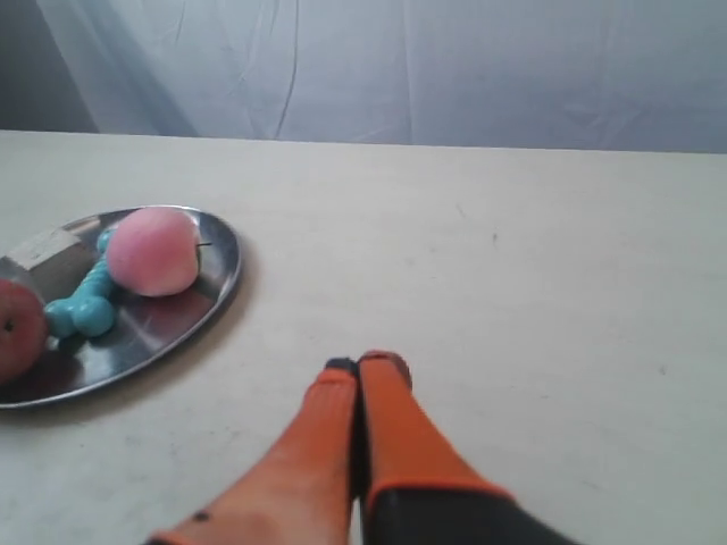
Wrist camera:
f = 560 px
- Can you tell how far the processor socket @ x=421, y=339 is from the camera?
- not in the image
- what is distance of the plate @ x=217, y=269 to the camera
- 51.7 cm
